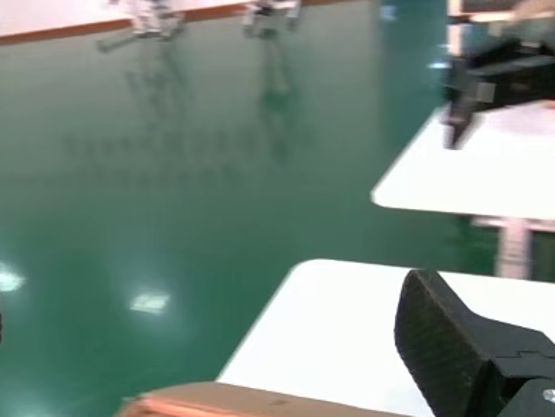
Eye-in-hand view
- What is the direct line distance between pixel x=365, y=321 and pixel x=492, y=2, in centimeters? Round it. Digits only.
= 123
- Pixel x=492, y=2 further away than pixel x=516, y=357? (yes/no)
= yes
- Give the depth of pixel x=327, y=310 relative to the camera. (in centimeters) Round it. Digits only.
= 98
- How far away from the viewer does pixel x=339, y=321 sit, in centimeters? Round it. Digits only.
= 96
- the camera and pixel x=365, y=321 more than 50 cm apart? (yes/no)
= yes
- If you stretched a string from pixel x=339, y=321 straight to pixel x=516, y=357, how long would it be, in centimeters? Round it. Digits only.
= 85
